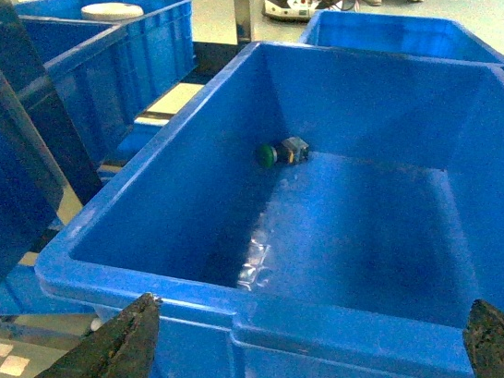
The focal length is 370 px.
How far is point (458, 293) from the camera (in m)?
0.424
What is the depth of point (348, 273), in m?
0.442
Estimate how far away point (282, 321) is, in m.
0.176
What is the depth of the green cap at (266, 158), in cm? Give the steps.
Actual span ≈ 3.7 cm
Opposite edges: (266, 144), (266, 167)
Span in the image = 167 − 144 = 23 px
Depth = focal length × actual span ÷ span in the image = 370 × 3.7 ÷ 23 = 59.5 cm
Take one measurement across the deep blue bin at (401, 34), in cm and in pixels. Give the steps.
Actual span ≈ 35.7 cm
Opposite edges: (309, 22), (491, 47)
Span in the image = √((491 − 309)² + (47 − 22)²) = 184 px
